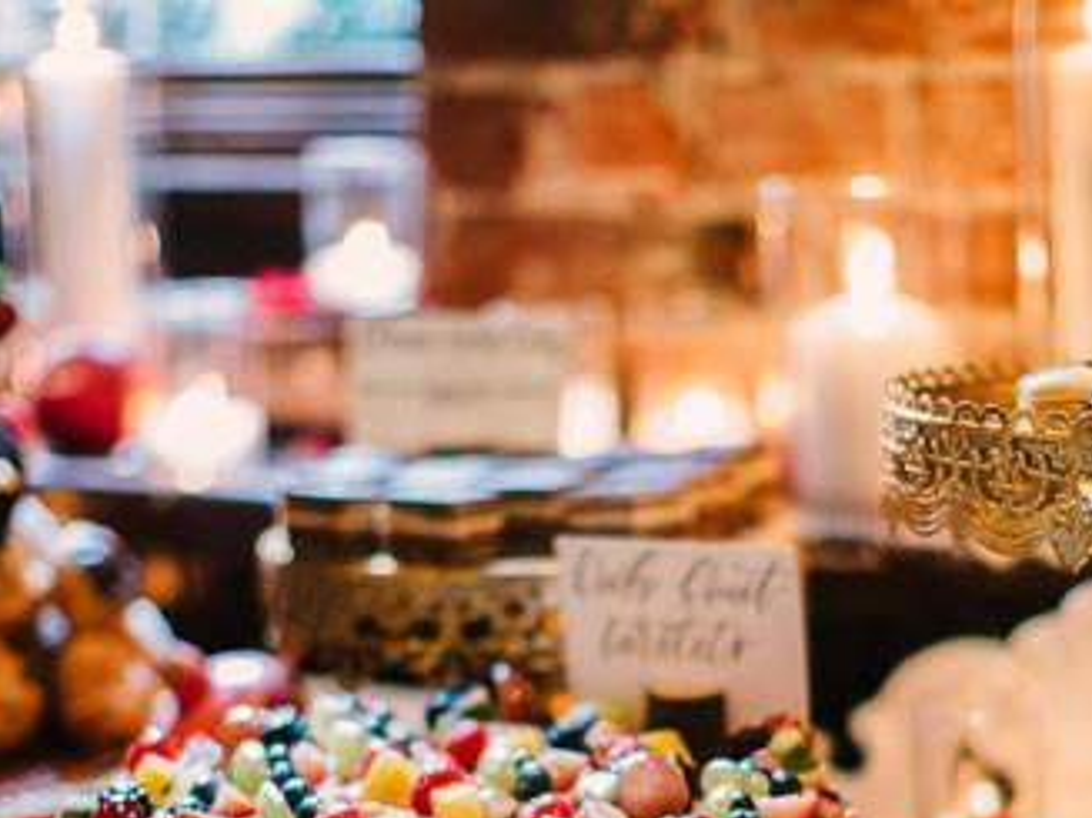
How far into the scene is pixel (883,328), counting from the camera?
Around 199.5 cm.
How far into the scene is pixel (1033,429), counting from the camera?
Around 147.8 cm.
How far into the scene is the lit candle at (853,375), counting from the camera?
Around 199.8 cm.
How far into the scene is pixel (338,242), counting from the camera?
Around 234.3 cm.
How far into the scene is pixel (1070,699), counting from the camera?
Around 192.8 cm.
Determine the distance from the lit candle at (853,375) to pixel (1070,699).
It's about 20.9 cm.
